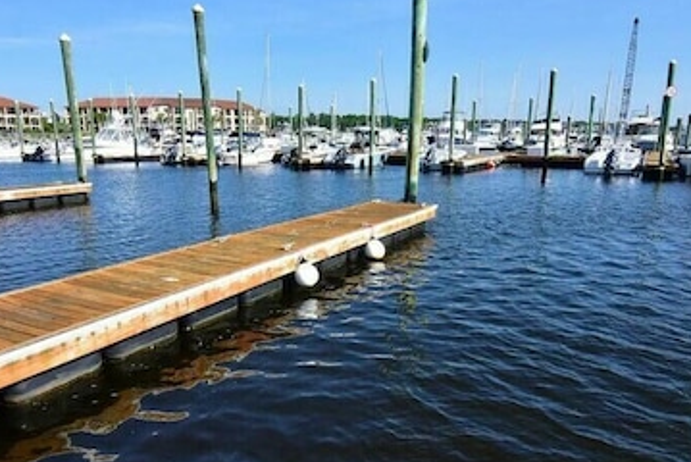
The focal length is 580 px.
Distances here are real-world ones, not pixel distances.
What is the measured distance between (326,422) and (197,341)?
137 inches

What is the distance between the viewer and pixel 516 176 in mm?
42599

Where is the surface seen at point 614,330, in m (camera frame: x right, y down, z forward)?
(4.65, 1.75, 10.17)

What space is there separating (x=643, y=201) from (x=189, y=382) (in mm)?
26507

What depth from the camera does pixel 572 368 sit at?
27.6ft

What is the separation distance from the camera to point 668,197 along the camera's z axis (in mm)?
29794

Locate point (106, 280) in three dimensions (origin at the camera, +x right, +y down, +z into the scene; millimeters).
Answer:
(-4251, 886, 9994)

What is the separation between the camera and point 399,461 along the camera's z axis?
6005mm

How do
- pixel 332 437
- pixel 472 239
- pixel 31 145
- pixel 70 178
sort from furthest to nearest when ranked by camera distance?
pixel 31 145
pixel 70 178
pixel 472 239
pixel 332 437

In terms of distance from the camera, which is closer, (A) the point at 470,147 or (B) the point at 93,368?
(B) the point at 93,368

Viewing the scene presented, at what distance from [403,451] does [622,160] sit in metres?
38.8

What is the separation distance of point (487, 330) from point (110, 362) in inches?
246

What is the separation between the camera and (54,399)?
7.15 meters

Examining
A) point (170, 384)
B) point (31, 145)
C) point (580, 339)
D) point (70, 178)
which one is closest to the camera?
point (170, 384)

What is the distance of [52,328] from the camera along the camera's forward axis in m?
7.43

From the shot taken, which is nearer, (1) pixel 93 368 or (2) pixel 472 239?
(1) pixel 93 368

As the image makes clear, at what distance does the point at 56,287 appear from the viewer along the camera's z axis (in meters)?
9.46

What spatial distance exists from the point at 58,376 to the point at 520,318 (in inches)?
309

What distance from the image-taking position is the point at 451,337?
32.0 ft

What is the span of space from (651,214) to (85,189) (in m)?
25.5

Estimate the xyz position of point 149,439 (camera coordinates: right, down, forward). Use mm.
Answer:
(-2265, 2410, 6355)

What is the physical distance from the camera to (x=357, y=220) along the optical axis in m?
17.1

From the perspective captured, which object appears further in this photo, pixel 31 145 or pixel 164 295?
pixel 31 145
